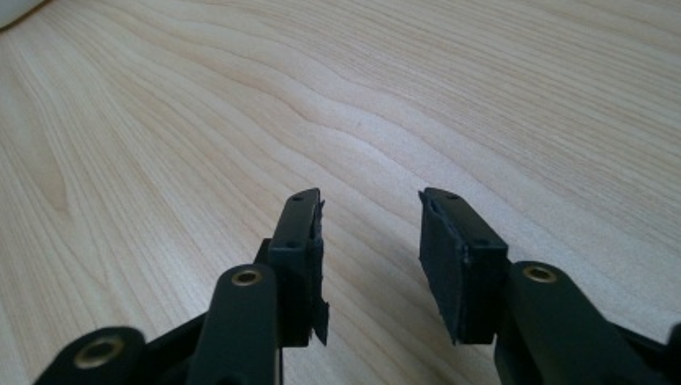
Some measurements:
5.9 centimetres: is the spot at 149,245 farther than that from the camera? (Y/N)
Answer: Y
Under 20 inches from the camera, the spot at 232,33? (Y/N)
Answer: Y
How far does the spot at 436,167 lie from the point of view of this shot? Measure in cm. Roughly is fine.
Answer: Approximately 13 centimetres
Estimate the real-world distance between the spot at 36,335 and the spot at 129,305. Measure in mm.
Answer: Approximately 40 millimetres
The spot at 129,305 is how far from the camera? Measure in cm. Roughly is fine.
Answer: Approximately 13 centimetres
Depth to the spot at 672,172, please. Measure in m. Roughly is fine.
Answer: Approximately 0.11 metres
